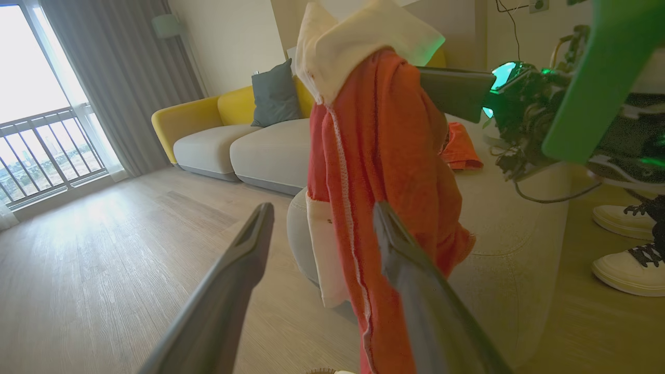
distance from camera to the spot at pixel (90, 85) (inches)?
~98 in
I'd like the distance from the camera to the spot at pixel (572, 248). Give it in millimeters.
~747 mm
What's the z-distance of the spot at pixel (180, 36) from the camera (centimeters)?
~297 cm
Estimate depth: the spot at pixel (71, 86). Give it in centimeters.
~243 cm
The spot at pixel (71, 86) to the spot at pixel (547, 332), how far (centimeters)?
~384 cm
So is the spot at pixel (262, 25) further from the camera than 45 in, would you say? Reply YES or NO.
YES
